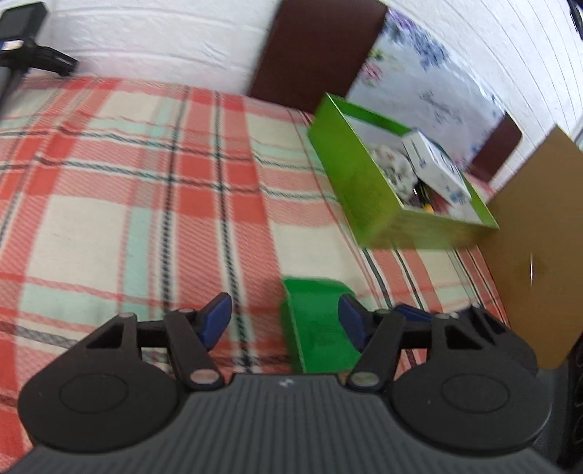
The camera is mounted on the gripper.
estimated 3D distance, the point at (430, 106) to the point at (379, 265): 0.432 metres
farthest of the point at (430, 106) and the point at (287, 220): the point at (430, 106)
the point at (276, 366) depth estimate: 0.170 metres
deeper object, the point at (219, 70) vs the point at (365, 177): the point at (219, 70)
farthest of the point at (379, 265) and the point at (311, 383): the point at (379, 265)
